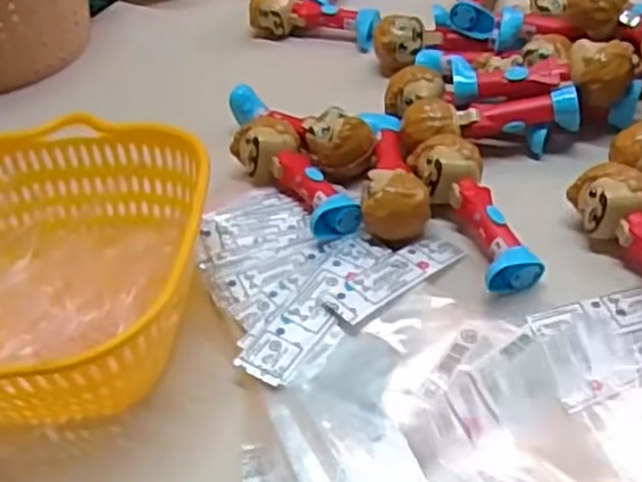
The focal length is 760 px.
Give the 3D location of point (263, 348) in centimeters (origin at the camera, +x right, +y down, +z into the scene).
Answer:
(-3.2, 5.9, 42.6)

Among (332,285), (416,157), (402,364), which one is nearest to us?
(402,364)

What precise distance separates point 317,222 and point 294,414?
0.131 m

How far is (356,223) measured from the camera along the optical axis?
49.0 cm

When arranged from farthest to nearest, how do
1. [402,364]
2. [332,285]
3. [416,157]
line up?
[416,157] > [332,285] > [402,364]

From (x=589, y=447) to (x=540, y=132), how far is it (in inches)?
9.47

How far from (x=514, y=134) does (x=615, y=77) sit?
80mm

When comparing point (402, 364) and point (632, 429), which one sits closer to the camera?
point (632, 429)

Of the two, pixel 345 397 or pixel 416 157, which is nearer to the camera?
pixel 345 397

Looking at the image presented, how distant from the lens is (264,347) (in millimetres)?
427

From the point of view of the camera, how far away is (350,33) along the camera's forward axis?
2.287ft

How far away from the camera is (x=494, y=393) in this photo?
39.5cm

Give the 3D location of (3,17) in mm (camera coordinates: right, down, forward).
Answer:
(-271, -192, 667)

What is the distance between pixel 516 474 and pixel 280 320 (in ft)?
0.512

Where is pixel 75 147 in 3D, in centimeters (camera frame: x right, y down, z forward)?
(-15.9, -6.1, 50.5)

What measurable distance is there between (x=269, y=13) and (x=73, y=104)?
8.27 inches

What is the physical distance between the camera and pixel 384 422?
1.282 feet

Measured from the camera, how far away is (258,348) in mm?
426

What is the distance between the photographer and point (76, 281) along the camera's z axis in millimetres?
483

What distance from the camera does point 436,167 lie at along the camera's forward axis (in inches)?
19.27

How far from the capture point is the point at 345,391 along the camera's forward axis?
40.6 cm

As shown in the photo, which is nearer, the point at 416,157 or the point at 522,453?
the point at 522,453

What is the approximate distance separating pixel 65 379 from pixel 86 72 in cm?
47.7
